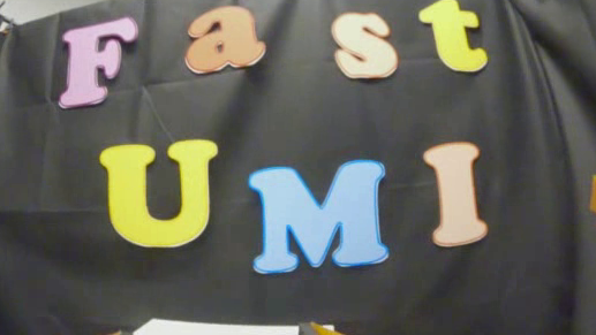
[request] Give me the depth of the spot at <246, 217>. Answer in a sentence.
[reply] The depth is 99.6cm.
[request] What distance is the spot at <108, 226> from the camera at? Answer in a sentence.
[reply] The spot at <108, 226> sits about 95.2cm away.
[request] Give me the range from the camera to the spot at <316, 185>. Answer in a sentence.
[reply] That's 102.3cm.
